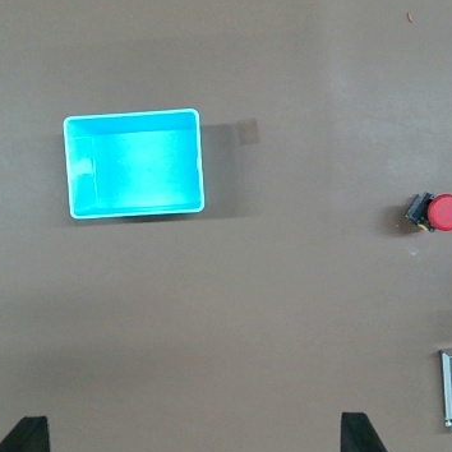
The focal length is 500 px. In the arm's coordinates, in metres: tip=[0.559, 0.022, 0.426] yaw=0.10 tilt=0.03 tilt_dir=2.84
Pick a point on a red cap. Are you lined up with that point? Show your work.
Red cap: pixel (447, 208)
Going straight down, the gripper lands at: (232, 263)
Gap right in the picture ~ 0.226 m
Gap up in the picture ~ 0.063 m
Picture right, in the arm's axes = (cos(yaw), sin(yaw)) = (cos(0.10), sin(0.10)) = (0.995, 0.100)
Picture up, in the arm's axes = (-sin(yaw), cos(yaw)) = (-0.100, 0.995)
Move = gap right * picture right + gap up * picture up = 0.226 * (0.995, 0.100) + 0.063 * (-0.100, 0.995) = (0.219, 0.085) m
New position = tip + move = (0.559, 0.022) + (0.219, 0.085) = (0.778, 0.107) m
Distance to move = sqrt(0.219**2 + 0.085**2) = 0.235 m
Lined up (within 0.02 m)? 0.235 >= 0.02, so no
